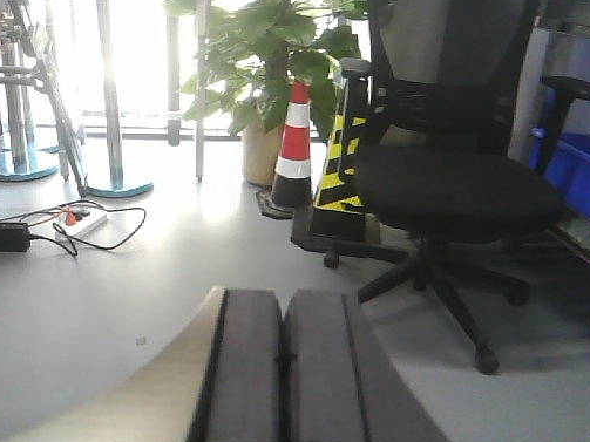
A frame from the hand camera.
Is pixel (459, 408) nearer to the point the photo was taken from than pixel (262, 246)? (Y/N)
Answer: Y
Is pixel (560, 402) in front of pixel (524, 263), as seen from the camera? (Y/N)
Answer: Y
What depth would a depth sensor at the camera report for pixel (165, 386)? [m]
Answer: About 0.08 m
